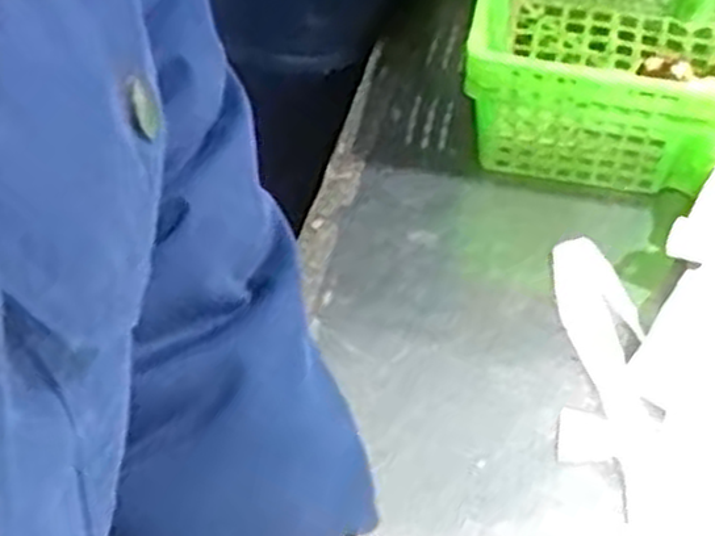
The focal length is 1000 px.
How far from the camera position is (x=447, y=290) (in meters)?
0.662

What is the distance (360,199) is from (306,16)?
7.24 inches

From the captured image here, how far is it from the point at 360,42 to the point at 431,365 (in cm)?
33.3

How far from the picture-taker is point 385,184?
0.737 meters

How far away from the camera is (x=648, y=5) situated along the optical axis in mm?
833

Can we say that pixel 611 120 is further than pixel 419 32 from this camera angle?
No

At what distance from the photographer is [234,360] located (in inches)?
13.39

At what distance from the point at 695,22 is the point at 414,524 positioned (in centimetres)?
47.2

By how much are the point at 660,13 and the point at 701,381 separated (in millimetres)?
368

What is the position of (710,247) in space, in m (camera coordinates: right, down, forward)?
(0.232, -0.013, 0.646)

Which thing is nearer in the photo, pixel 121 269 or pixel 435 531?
pixel 121 269

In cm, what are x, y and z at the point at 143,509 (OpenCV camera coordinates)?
(-7.0, 8.0, 33.5)

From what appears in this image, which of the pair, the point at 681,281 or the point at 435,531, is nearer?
the point at 435,531

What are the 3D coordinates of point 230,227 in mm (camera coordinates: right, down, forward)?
(-46, -15, 368)

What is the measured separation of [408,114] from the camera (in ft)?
2.564

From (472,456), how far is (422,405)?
44 mm

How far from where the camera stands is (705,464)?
0.581 meters

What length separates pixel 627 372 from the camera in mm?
619

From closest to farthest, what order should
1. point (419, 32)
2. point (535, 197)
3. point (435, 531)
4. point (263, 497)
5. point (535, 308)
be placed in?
point (263, 497)
point (435, 531)
point (535, 308)
point (535, 197)
point (419, 32)

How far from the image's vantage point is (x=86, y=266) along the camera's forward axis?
0.180 m

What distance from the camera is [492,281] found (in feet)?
2.176

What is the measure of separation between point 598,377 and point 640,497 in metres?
0.080

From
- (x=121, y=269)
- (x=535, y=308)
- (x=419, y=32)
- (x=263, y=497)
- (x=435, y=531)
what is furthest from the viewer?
(x=419, y=32)
